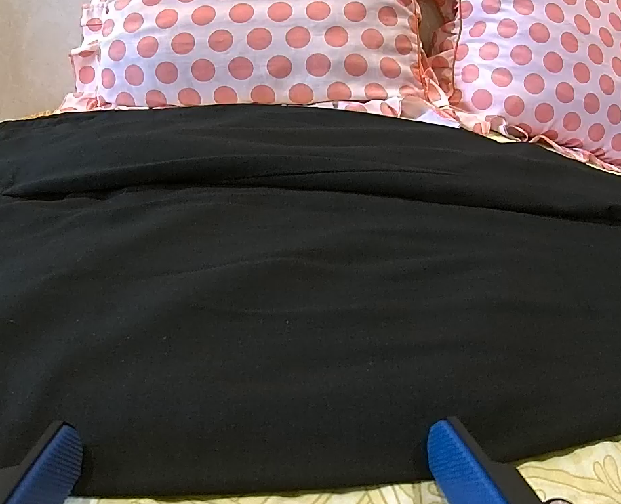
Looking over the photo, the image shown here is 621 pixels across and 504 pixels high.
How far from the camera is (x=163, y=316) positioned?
14.4cm

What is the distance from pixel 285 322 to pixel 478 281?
3.68 inches

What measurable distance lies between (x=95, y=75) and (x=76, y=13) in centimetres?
14.8

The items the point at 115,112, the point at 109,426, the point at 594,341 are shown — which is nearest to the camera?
the point at 109,426

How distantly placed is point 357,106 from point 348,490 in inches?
17.25

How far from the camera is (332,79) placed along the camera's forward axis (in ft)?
1.507

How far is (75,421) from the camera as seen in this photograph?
10.1 centimetres

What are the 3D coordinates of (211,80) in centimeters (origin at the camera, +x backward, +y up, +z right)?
(-45.5, 20.6, -11.0)

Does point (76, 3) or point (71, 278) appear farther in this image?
point (76, 3)

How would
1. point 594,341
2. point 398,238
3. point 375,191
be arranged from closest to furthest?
point 594,341 → point 398,238 → point 375,191

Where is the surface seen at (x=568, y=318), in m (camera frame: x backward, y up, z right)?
(-0.164, -0.026, 0.120)

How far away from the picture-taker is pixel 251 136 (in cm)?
30.3

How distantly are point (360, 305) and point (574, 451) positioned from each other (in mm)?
99

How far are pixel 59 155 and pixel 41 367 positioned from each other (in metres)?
0.211

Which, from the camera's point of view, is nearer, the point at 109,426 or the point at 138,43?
the point at 109,426

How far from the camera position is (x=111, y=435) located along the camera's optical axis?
0.327 ft

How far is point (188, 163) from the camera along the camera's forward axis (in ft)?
0.793

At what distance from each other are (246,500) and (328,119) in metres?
0.339

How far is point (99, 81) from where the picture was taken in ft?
1.534

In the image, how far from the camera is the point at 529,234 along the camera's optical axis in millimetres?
229

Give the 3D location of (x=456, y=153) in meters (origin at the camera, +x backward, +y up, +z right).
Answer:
(-0.318, 0.082, 0.119)

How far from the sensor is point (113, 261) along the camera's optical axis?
169 mm

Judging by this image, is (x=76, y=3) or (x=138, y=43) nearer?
(x=138, y=43)
